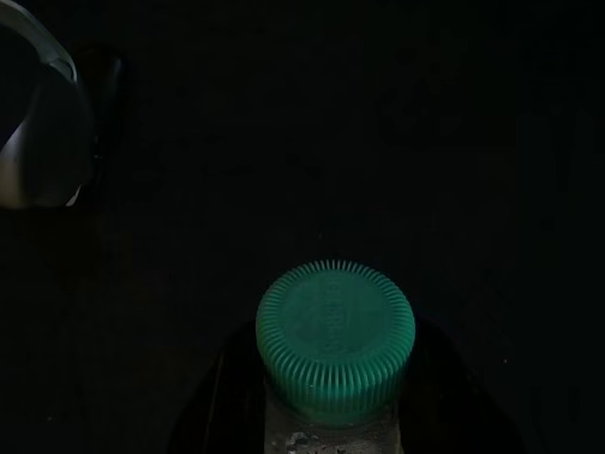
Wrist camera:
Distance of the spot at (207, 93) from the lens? 54.4 cm
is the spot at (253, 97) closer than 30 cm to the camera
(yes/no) No
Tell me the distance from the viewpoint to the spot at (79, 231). 55.0 cm
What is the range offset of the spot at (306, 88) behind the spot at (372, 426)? 47.7 cm
